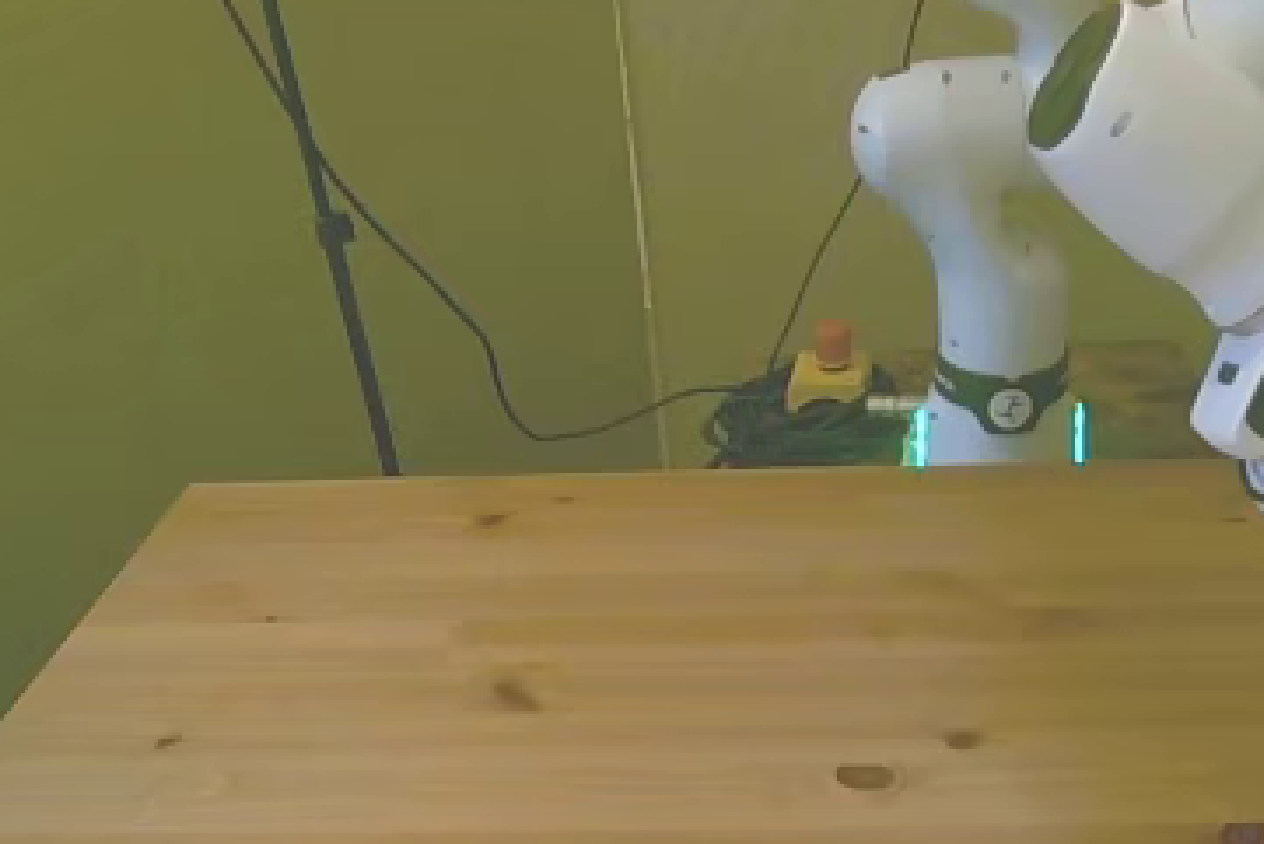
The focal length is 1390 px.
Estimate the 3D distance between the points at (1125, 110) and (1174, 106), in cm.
2.0
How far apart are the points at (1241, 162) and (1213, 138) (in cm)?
1.6
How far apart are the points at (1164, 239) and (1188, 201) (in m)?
0.020
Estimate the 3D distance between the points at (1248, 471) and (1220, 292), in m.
0.086
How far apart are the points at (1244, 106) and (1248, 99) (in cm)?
0.5
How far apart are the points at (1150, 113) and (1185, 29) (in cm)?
8.7
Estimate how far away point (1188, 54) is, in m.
0.575
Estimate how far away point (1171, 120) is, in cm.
56.7
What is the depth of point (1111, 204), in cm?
59.1
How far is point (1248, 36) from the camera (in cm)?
60.0
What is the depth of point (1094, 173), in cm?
58.4
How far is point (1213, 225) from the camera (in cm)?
58.1
